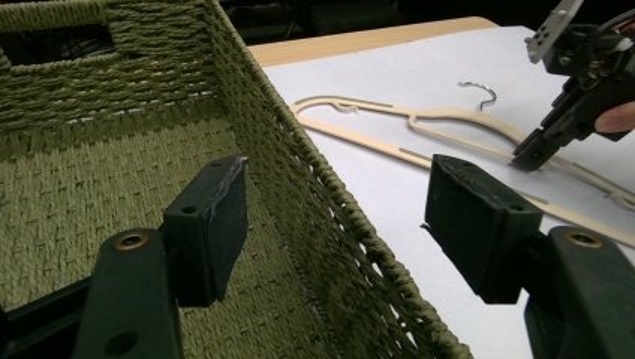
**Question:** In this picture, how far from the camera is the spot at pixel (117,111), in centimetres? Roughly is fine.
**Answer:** About 34 cm.

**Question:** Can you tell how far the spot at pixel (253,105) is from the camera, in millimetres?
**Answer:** About 245 mm.

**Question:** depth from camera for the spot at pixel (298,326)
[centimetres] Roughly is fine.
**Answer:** About 22 cm.

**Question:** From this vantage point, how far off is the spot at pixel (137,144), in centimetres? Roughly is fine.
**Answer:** About 32 cm.

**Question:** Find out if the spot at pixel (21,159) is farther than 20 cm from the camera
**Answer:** Yes.

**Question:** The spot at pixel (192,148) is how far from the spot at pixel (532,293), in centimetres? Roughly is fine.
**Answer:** About 31 cm.

